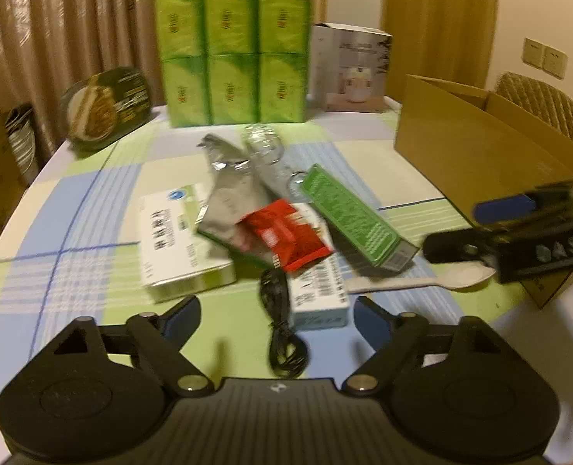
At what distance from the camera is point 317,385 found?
0.199 feet

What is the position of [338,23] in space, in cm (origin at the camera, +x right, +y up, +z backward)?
(17.2, 67.4, -74.5)

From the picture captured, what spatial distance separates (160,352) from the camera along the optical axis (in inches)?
2.80

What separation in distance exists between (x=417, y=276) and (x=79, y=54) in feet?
5.026

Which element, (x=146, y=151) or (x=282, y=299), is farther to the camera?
(x=146, y=151)

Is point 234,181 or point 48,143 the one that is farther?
point 48,143

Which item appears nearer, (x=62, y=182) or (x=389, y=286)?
(x=389, y=286)

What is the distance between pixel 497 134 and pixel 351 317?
23.9 centimetres

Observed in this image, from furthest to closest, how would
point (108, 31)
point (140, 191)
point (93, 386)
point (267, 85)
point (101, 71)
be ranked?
point (101, 71)
point (108, 31)
point (267, 85)
point (140, 191)
point (93, 386)

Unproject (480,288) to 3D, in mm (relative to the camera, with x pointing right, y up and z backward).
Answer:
(185, -53, -228)

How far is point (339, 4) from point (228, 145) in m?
0.802

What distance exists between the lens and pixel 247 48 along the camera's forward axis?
393mm

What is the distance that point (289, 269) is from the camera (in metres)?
0.201

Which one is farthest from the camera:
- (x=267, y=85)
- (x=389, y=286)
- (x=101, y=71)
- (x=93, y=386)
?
(x=101, y=71)

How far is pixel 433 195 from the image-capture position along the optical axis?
0.344 m

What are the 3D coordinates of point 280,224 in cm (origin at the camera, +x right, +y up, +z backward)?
(-0.4, 0.6, -21.4)

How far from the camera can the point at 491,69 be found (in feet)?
2.341

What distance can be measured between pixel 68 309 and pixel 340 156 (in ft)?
1.261

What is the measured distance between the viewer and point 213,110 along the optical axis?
459 mm

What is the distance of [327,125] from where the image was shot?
49.6cm

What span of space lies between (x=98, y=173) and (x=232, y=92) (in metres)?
0.252

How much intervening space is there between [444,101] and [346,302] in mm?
283

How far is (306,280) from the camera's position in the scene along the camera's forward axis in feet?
0.661
